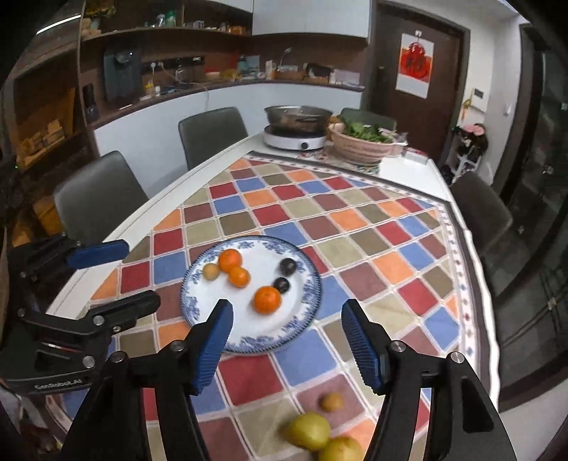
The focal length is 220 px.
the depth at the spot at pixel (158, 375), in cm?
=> Somewhere near 6.1 cm.
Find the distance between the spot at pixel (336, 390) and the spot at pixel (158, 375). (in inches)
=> Looks like 9.5 in.
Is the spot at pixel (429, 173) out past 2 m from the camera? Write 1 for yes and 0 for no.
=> 0
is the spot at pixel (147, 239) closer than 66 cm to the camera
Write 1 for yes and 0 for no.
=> 1
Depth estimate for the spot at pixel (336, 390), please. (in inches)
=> Close to 8.9 in.
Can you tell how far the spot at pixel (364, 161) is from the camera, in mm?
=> I'd say 687 mm.
